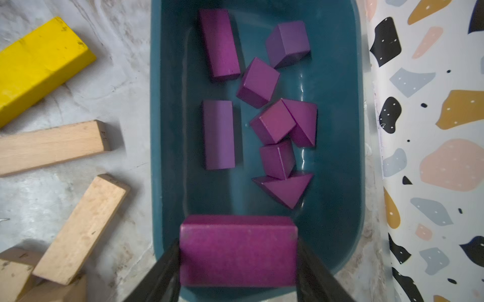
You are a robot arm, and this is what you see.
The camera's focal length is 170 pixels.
Q: To stretch a string straight from the camera to one object, which needs the longer string, the purple brick at [237, 251] or the pink block at [273, 123]?
A: the pink block
Q: To drag a selection box from the center of the pink block at [273, 123] to the center of the purple brick at [237, 251] in top-origin pixel coordinates, would the y displacement be positive or negative?
A: positive
